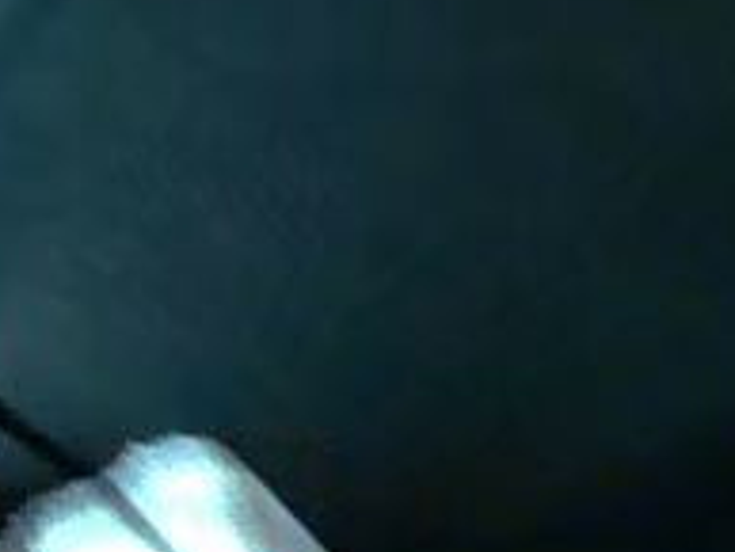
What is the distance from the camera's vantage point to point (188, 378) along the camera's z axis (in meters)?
0.09

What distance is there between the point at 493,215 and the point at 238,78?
21mm

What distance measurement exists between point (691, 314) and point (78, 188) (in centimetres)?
4.6

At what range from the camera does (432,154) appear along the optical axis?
8.7 centimetres

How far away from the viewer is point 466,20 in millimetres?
87

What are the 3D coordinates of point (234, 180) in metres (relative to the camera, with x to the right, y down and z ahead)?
(-0.010, -0.007, 0.090)

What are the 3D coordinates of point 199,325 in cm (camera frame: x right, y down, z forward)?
(-1.2, 0.3, 9.0)

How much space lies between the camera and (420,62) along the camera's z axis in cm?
8.8

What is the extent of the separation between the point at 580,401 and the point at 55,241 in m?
0.04

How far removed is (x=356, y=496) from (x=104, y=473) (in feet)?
0.06

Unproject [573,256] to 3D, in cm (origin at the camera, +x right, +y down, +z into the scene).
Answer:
(1.4, -0.1, 8.5)

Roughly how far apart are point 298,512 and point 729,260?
1.35 inches

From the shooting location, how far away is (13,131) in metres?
0.10

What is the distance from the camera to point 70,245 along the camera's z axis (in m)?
0.09

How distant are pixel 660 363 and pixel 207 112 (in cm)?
3.7

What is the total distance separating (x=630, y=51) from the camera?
0.281 feet

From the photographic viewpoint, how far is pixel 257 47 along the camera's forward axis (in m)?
0.09

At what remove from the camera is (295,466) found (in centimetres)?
8.8
